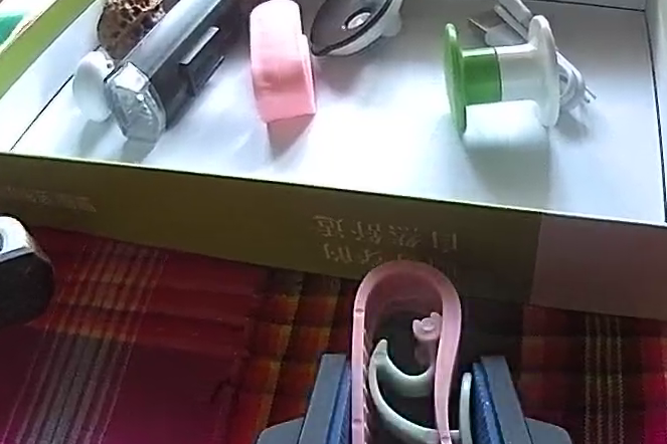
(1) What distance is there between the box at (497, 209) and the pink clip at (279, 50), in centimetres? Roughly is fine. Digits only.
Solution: 10
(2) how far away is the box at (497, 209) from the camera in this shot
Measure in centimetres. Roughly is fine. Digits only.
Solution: 12
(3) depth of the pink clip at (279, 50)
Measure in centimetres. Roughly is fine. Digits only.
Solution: 19
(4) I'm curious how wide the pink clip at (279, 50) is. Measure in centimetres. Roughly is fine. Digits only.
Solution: 2
